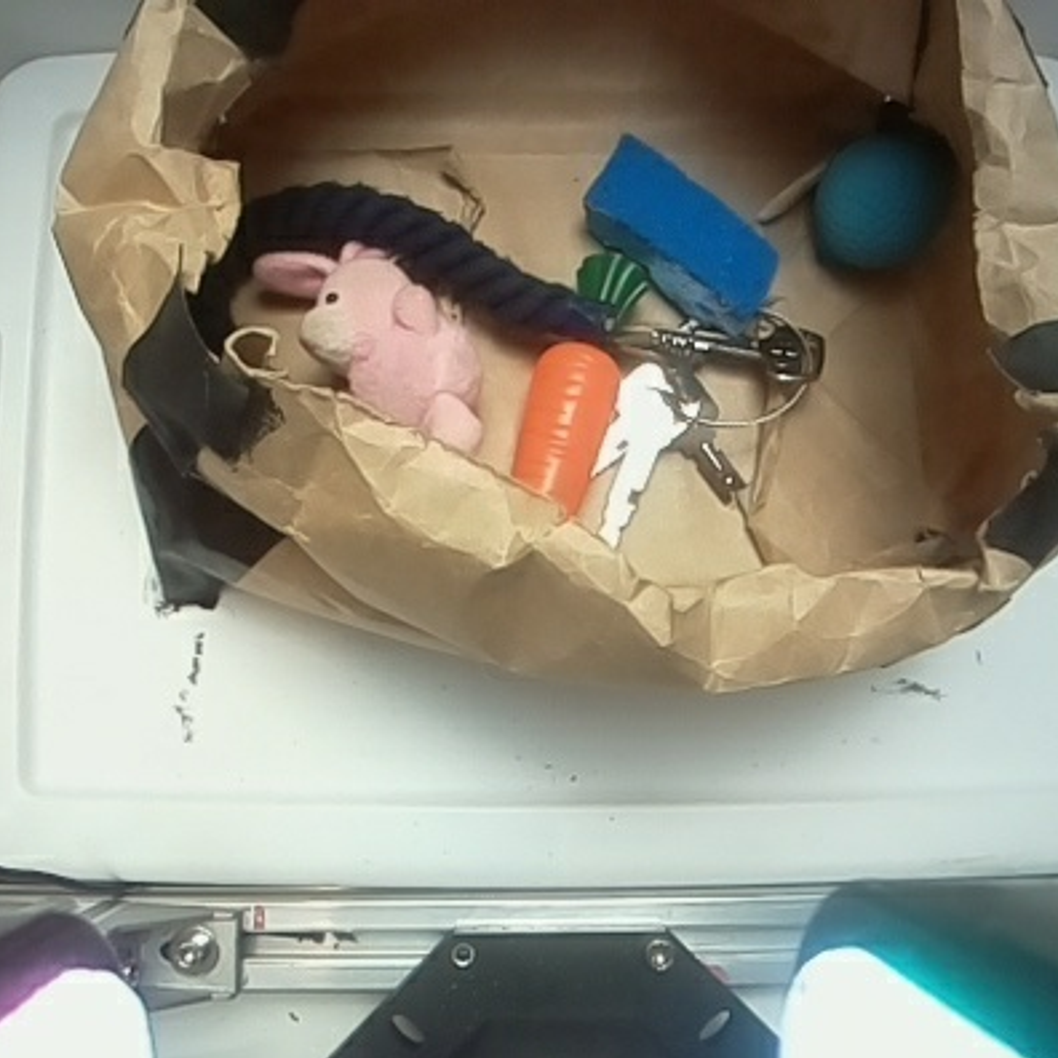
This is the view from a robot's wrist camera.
Input: What's your best estimate of how long the blue sponge is? (Unit: millimeters)
Output: About 68 millimeters.
Input: The blue sponge — how wide is it in reality? (Unit: millimeters)
Output: Something like 34 millimeters.
Input: Checking: how far is the blue sponge at pixel (682,225) from the white lid at pixel (535,752)? (Unit: millimeters)
Output: Somewhere around 176 millimeters.
